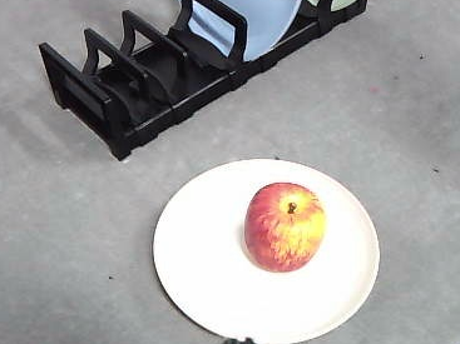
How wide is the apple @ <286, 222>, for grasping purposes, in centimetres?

6.9 centimeters

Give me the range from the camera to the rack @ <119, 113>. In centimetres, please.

56.5 centimeters

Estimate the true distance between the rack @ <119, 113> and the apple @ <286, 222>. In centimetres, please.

21.3 centimeters

